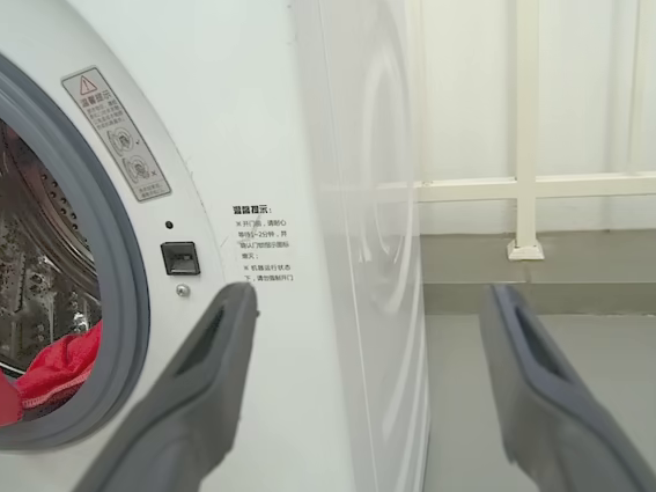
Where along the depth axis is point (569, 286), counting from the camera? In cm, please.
about 104.8 centimeters
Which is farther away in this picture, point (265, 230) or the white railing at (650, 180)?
the white railing at (650, 180)
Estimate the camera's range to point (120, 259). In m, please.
about 0.357 meters
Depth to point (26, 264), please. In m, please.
about 0.724 meters
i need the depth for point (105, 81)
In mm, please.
about 310 millimeters
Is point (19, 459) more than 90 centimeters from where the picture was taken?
no
